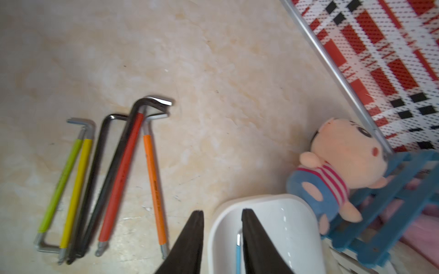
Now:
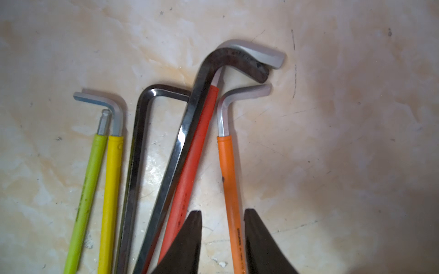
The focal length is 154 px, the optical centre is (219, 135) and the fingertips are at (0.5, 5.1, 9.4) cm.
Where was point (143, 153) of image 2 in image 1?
[102, 148]
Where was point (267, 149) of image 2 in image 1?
[170, 141]
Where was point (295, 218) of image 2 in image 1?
[187, 175]
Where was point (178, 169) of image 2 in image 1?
[121, 151]
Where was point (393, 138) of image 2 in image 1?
[228, 133]
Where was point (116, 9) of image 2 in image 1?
[94, 83]
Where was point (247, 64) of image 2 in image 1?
[156, 104]
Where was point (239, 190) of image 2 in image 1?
[156, 162]
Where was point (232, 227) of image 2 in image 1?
[152, 182]
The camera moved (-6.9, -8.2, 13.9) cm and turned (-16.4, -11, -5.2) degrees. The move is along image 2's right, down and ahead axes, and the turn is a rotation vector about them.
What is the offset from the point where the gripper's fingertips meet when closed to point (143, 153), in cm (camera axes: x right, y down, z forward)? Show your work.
Match in image 1: (102, 148)
Lens distortion: small
With the camera's turn undone = (102, 148) rotated by (16.4, 11, 5.2) degrees = (142, 96)
Shift in y = 96 - 153 = -57 px
Pixels from centre = 96 - 135 = -39 px
Depth = (focal length × move down - pixels from centre × move ahead) / shift = (154 × (-8.2) - (-39) × 13.9) / (-57) = (-1262.8 - (-542.1)) / (-57) = -720.7 / (-57) = 12.6 cm
Right of the camera ≈ -6.3 cm
Down from the camera ≈ 1.3 cm
Offset = (right, down, depth) - fingertips = (-6.3, 1.3, 12.6) - (0.5, 5.1, 9.4) = (-6.8, -3.8, 3.2) cm
Would closing now pinch that exact spot? no
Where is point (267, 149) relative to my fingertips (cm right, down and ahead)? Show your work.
Match in image 1: (170, 141)
Lens distortion: small
With the camera's turn undone = (170, 141) rotated by (16.4, 11, 5.2) degrees = (202, 94)
Shift in x = 202 - 267 = -65 px
Pixels from centre = 202 - 219 = -17 px
Depth = (focal length × move right - pixels from centre × move ahead) / shift = (154 × (-6.9) - (-17) × 13.9) / (-65) = (-1062.6 - (-236.3)) / (-65) = -826.3 / (-65) = 12.7 cm
Right of the camera = (x - centre x) × depth / focal length = (267 - 219) × 12.7 / 154 = 4.0 cm
Down from the camera = (y - centre y) × depth / focal length = (149 - 135) × 12.7 / 154 = 1.2 cm
Offset = (right, down, depth) - fingertips = (4.0, 1.2, 12.7) - (0.5, 5.1, 9.4) = (3.5, -3.9, 3.3) cm
Would closing now pinch that exact spot? no
